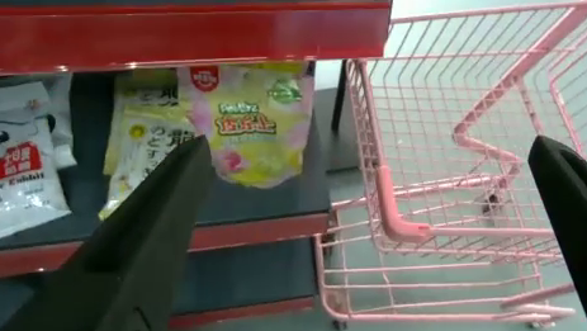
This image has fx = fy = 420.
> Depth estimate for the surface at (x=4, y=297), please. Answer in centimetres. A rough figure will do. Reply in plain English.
The distance between the camera and the surface at (x=4, y=297) comes out to 95 centimeters.
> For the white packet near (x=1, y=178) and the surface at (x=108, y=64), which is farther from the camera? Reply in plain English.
Of the pair the white packet near (x=1, y=178) and the surface at (x=108, y=64), the one farther out is the white packet near (x=1, y=178).
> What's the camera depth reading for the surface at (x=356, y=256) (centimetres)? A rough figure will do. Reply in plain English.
Seen from the camera, the surface at (x=356, y=256) lies at a depth of 109 centimeters.
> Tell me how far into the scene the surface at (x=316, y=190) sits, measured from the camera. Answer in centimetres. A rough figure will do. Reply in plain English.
The depth at the surface at (x=316, y=190) is 65 centimeters.
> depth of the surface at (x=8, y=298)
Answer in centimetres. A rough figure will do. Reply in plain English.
From the lens, the surface at (x=8, y=298) is about 95 centimeters away.
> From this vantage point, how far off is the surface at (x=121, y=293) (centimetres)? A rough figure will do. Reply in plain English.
The distance between the lens and the surface at (x=121, y=293) is 8 centimeters.
